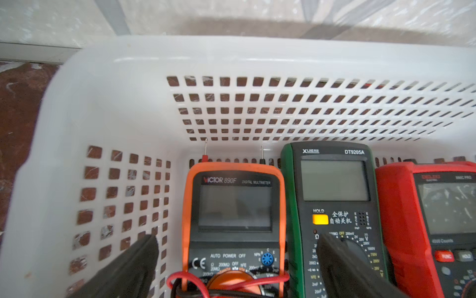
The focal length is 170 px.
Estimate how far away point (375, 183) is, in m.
0.157
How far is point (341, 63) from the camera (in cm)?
9.6
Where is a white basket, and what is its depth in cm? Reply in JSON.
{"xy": [113, 106], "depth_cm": 9.3}
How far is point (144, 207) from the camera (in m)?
0.124
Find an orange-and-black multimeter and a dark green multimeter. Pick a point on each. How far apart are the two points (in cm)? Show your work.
Orange-and-black multimeter: at (233, 215), depth ≈ 12.5 cm
Dark green multimeter: at (328, 170), depth ≈ 15.7 cm
Offset across the image ≈ 9.2 cm
Depth offset = 15.7 - 12.5 = 3.2 cm
Distance = sqrt(offset across the image^2 + depth offset^2) = sqrt(9.2^2 + 3.2^2) = 9.7 cm
